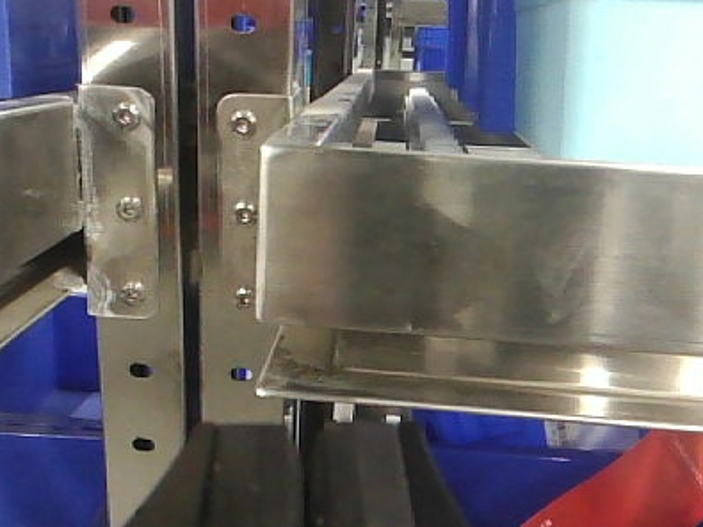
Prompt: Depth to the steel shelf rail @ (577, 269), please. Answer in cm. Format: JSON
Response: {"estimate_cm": 32.2}

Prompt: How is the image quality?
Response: Slightly soft and grainy, with bright reflections

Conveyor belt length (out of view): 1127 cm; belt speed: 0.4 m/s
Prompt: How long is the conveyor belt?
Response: 1127 cm

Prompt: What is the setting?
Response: It looks like a storage area with metal shelving and coloured containers.

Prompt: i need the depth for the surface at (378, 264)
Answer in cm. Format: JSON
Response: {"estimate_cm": 32.3}

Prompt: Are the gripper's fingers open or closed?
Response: The dark fingers at the bottom look closed or nearly closed.

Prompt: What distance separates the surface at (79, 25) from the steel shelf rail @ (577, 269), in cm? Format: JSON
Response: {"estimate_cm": 25.6}

